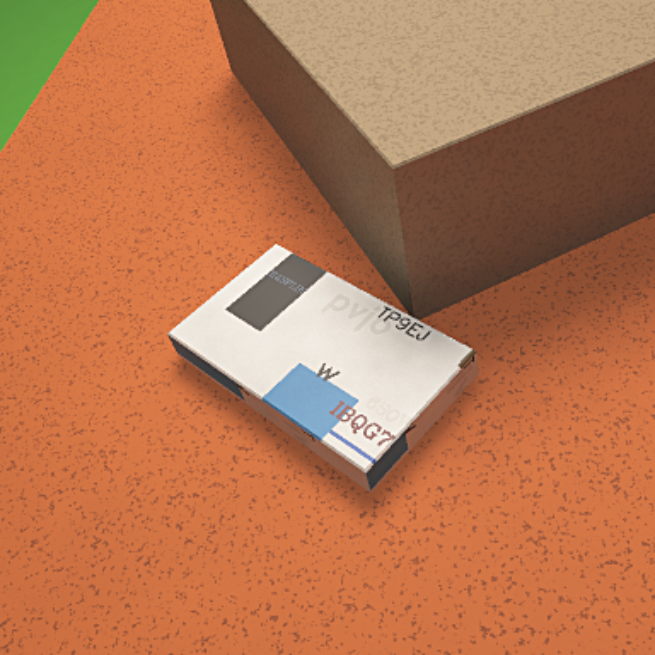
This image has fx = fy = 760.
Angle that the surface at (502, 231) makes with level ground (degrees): 90 degrees
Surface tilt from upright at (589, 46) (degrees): 90 degrees
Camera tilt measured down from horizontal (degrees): 47 degrees
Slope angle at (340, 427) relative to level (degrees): 0 degrees
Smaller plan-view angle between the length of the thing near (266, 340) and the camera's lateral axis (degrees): 43 degrees
